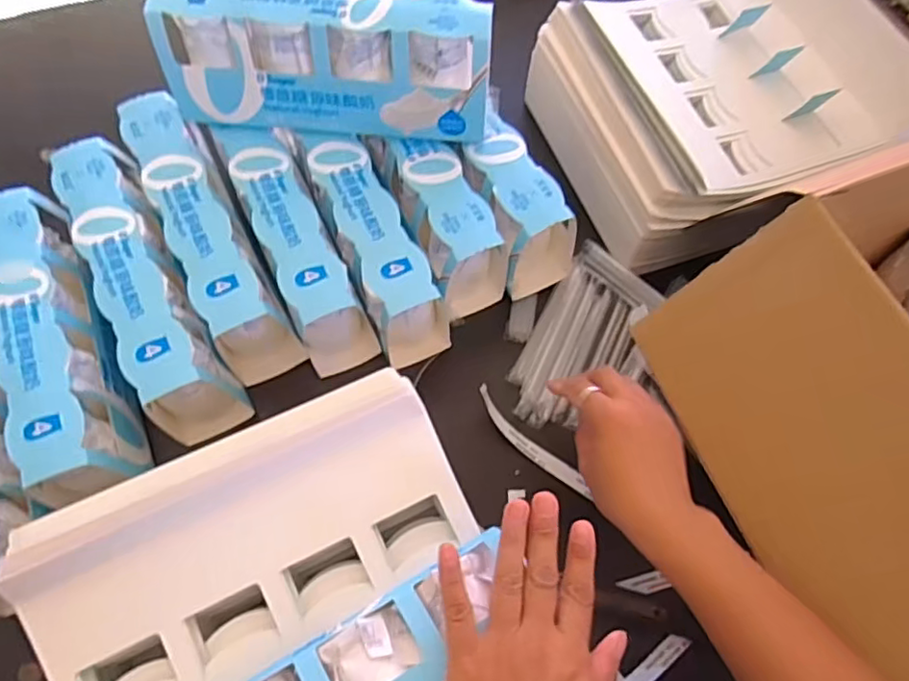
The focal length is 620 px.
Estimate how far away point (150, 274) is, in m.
0.52
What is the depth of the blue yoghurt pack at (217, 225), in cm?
57.6
